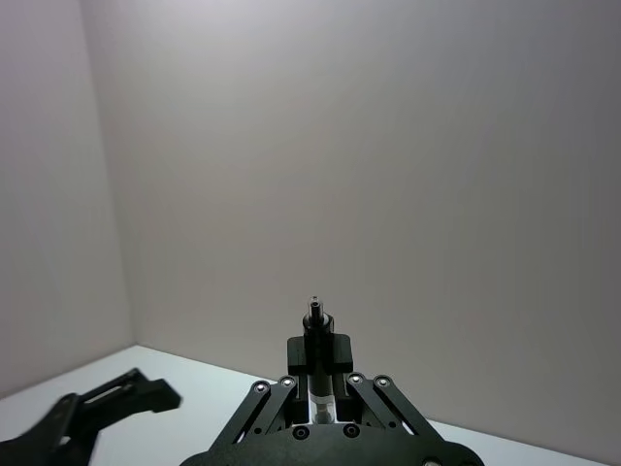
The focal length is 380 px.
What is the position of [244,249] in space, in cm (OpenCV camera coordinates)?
(-11.4, 3.0, 68.7)

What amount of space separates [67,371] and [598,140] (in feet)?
3.160

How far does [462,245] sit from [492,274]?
0.049 meters

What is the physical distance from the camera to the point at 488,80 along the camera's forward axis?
0.425 meters

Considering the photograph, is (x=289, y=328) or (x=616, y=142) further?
(x=289, y=328)

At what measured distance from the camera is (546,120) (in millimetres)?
400

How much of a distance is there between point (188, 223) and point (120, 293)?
0.892ft

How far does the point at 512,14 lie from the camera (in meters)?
0.399

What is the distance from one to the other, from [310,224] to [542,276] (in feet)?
1.041

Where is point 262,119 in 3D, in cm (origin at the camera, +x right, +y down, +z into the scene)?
(-7.2, -18.2, 61.1)

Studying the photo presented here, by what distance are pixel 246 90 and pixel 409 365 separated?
49.1 cm

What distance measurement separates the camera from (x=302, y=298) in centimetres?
63.3

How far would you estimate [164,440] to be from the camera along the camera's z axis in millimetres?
557

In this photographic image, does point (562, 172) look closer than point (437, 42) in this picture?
Yes

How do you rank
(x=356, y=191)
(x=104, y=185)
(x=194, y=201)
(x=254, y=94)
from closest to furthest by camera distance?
(x=356, y=191) → (x=254, y=94) → (x=194, y=201) → (x=104, y=185)

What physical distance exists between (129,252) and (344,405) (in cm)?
89.3

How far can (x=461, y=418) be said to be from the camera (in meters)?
0.513

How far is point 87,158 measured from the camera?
79.4 cm

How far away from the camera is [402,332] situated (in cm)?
54.1

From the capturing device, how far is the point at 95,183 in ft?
2.657

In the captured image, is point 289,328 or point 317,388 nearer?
point 317,388

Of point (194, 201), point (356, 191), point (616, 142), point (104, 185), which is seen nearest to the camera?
point (616, 142)

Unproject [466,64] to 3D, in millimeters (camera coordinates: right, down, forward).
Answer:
(182, -194, 436)
